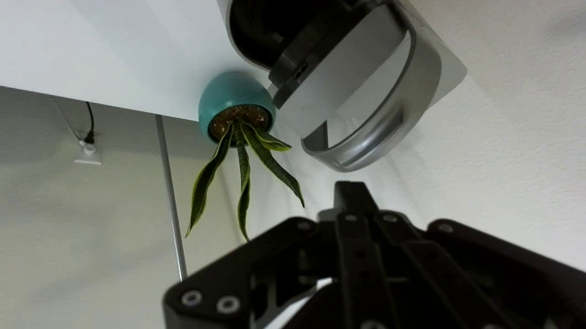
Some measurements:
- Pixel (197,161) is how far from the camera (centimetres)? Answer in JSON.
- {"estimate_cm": 125}
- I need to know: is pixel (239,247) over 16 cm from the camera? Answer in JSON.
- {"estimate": false}
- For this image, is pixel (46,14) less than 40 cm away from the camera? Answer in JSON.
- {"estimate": false}
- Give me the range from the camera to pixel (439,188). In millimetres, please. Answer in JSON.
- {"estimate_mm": 643}
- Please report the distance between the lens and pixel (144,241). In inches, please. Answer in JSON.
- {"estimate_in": 41}
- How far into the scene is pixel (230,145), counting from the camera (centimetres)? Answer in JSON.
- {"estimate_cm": 69}
